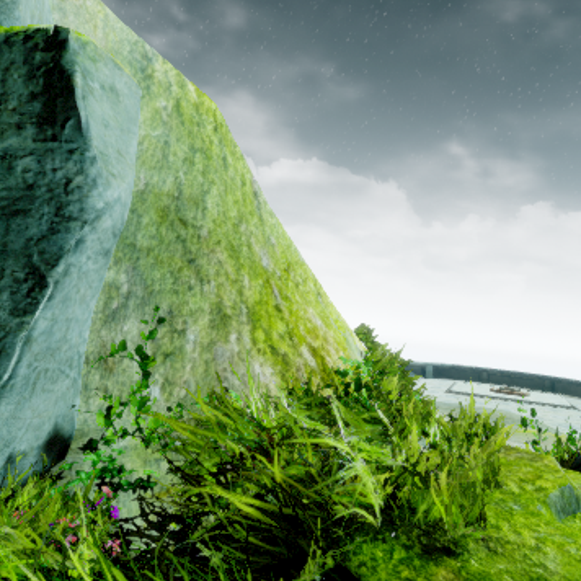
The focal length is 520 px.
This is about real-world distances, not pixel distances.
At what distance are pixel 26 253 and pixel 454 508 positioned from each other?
2699 mm

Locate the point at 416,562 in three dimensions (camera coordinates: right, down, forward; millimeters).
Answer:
(460, 948, 1857)

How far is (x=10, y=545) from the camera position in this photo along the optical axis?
1.27 metres

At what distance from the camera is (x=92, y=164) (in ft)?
11.4

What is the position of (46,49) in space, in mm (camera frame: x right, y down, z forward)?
(-1508, -1547, 3513)

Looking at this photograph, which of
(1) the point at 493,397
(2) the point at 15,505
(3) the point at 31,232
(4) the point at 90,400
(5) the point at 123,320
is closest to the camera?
(2) the point at 15,505

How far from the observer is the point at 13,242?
10.8 ft

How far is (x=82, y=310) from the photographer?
3619 mm

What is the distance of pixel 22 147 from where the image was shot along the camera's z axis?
3.37 meters

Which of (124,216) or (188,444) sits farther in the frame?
(124,216)

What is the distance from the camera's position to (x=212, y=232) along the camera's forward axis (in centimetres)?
570

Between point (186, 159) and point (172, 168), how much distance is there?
265 mm

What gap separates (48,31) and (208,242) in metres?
2.46

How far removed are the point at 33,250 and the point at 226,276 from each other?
232 centimetres

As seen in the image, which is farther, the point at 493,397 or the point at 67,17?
the point at 493,397

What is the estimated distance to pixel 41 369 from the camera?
343cm

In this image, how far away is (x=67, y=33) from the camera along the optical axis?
3.55 m

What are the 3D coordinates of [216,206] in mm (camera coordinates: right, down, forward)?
(-761, -949, 5897)

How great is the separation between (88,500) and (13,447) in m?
0.52

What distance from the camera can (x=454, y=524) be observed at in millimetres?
2062

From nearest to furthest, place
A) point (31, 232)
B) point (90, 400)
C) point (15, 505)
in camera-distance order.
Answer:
point (15, 505) → point (31, 232) → point (90, 400)

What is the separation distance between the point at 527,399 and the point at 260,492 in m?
23.7

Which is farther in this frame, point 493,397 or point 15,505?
point 493,397
